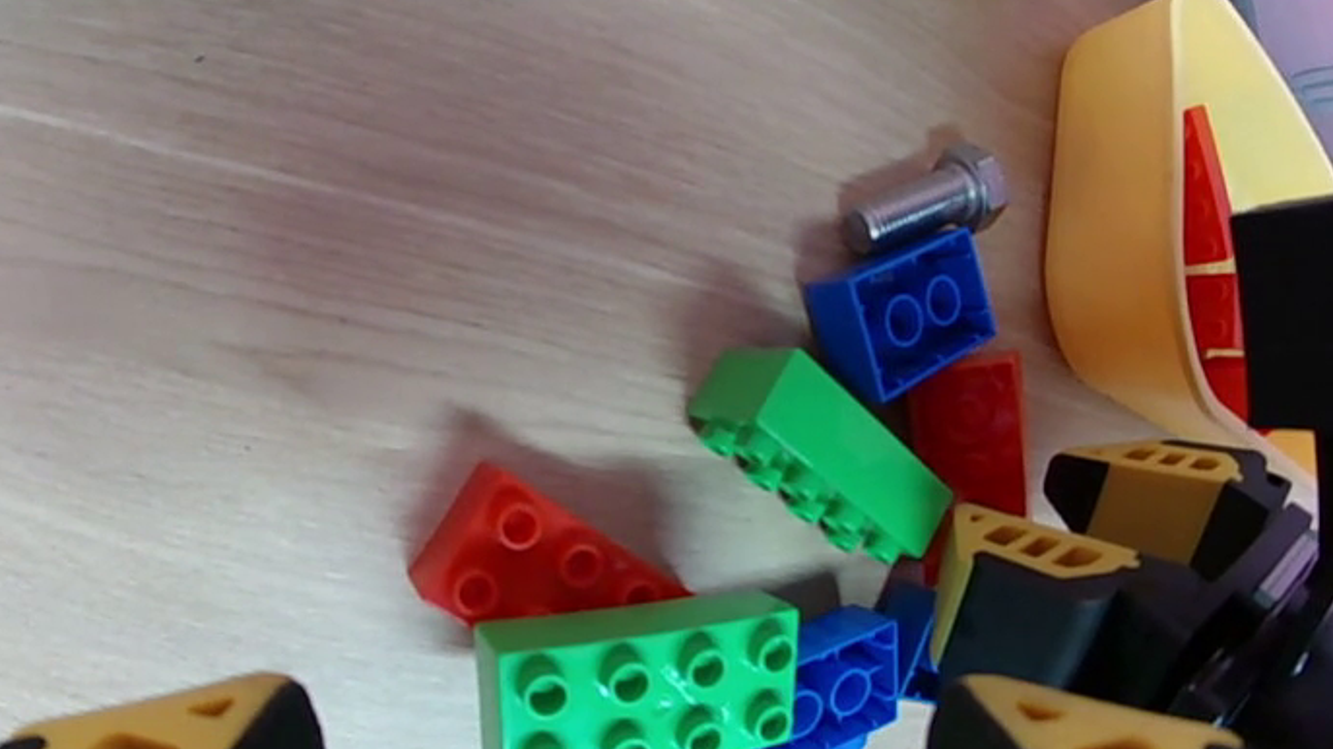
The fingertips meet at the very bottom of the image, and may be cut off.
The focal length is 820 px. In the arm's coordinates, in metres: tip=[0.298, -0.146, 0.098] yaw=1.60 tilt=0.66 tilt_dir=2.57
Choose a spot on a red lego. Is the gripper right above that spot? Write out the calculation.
Red lego: at (505, 555)
Where the gripper would land: (484, 591)
Error right in the picture ≈ 0.005 m
Error up in the picture ≈ 0.007 m
Picture right, in the arm's axes = (cos(yaw), sin(yaw)) = (cos(1.60), sin(1.60)) = (-0.029, 1.000)
Picture up, in the arm's axes = (-sin(yaw), cos(yaw)) = (-1.000, -0.029)
Move = error right · picture right + error up · picture up = 0.005 · (-0.029, 1.000) + 0.007 · (-1.000, -0.029) = (-0.007, 0.005) m
Goal = tip + move = (0.298, -0.146) + (-0.007, 0.005) = (0.291, -0.141) m
Length of the move = √((-0.007)² + 0.005²) = 0.009 m
Lined up (within 0.02 m)? 0.009 < 0.02, so yes
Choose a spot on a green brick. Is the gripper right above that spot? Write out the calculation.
Green brick: at (769, 408)
Where the gripper would land: (484, 591)
Error right in the picture ≈ 0.059 m
Error up in the picture ≈ 0.036 m
Picture right, in the arm's axes = (cos(yaw), sin(yaw)) = (cos(1.60), sin(1.60)) = (-0.029, 1.000)
Picture up, in the arm's axes = (-sin(yaw), cos(yaw)) = (-1.000, -0.029)
Move = error right · picture right + error up · picture up = 0.059 · (-0.029, 1.000) + 0.036 · (-1.000, -0.029) = (-0.038, 0.058) m
Goal = tip + move = (0.298, -0.146) + (-0.038, 0.058) = (0.260, -0.088) m
Length of the move = √((-0.038)² + 0.058²) = 0.069 m
Lined up (within 0.02 m)? 0.069 ≥ 0.02, so no
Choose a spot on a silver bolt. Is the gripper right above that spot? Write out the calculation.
Silver bolt: at (963, 191)
Where the gripper would land: (484, 591)
Error right in the picture ≈ 0.134 m
Error up in the picture ≈ 0.094 m
Picture right, in the arm's axes = (cos(yaw), sin(yaw)) = (cos(1.60), sin(1.60)) = (-0.029, 1.000)
Picture up, in the arm's axes = (-sin(yaw), cos(yaw)) = (-1.000, -0.029)
Move = error right · picture right + error up · picture up = 0.134 · (-0.029, 1.000) + 0.094 · (-1.000, -0.029) = (-0.098, 0.131) m
Goal = tip + move = (0.298, -0.146) + (-0.098, 0.131) = (0.200, -0.015) m
Length of the move = √((-0.098)² + 0.131²) = 0.164 m
Lined up (within 0.02 m)? 0.164 ≥ 0.02, so no
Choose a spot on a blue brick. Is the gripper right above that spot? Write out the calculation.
Blue brick: at (899, 319)
Where the gripper would land: (484, 591)
Error right in the picture ≈ 0.110 m
Error up in the picture ≈ 0.058 m
Picture right, in the arm's axes = (cos(yaw), sin(yaw)) = (cos(1.60), sin(1.60)) = (-0.029, 1.000)
Picture up, in the arm's axes = (-sin(yaw), cos(yaw)) = (-1.000, -0.029)
Move = error right · picture right + error up · picture up = 0.110 · (-0.029, 1.000) + 0.058 · (-1.000, -0.029) = (-0.061, 0.108) m
Goal = tip + move = (0.298, -0.146) + (-0.061, 0.108) = (0.237, -0.038) m
Length of the move = √((-0.061)² + 0.108²) = 0.124 m
Lined up (within 0.02 m)? 0.124 ≥ 0.02, so no
